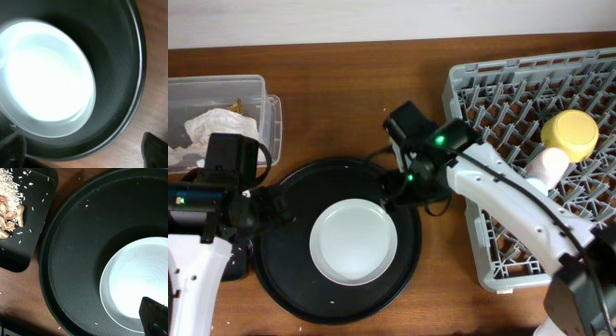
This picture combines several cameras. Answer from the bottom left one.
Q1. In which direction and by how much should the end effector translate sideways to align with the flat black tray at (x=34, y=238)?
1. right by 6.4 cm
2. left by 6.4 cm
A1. 2

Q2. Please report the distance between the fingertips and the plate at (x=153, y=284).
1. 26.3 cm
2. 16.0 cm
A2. 1

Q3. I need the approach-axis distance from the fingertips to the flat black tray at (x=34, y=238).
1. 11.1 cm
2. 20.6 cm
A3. 2

